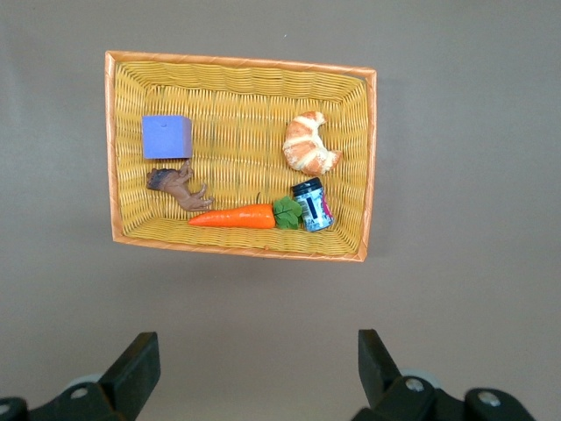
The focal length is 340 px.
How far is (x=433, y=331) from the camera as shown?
598 millimetres

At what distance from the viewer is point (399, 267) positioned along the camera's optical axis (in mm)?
585

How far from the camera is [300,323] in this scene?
1.971 ft

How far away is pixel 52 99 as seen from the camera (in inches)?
22.09

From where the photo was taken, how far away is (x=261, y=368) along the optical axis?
2.010 ft

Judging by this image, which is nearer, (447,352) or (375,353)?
(375,353)

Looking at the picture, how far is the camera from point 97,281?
0.60m

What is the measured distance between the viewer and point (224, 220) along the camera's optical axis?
55.4 cm

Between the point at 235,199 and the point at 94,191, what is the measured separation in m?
0.24

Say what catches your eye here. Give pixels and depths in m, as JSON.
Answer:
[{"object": "orange tray", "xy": [112, 148], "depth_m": 0.499}]

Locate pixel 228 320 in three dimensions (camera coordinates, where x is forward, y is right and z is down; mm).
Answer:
(602, -97, 193)

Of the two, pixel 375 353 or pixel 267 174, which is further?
pixel 267 174

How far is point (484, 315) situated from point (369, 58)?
483 mm

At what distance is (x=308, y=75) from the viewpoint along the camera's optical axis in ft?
1.63

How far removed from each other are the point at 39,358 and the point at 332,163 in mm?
633

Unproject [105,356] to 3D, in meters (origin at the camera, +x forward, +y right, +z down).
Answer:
(0.615, -0.324, 0.265)

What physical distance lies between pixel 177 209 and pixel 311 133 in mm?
256

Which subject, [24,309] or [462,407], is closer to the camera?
[462,407]
